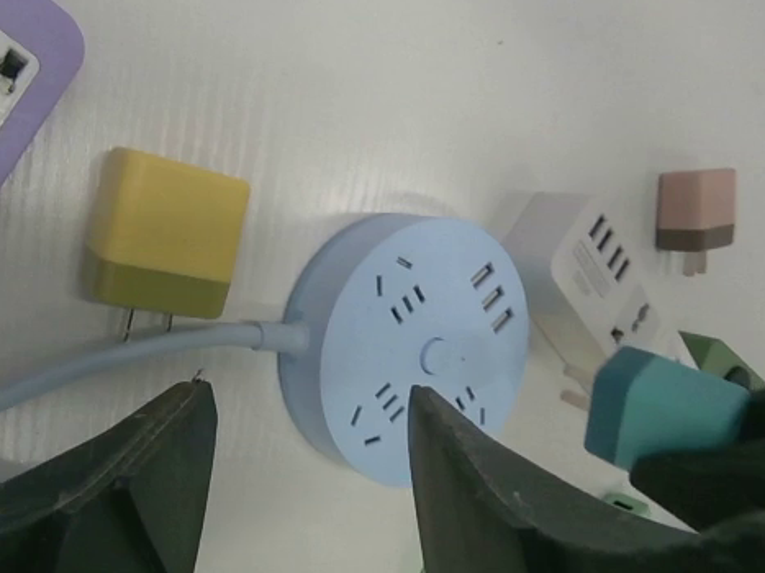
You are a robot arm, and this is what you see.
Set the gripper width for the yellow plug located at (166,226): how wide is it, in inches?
1.7 inches

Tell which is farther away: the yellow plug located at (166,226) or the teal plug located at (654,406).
the teal plug

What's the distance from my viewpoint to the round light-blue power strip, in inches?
9.4 inches

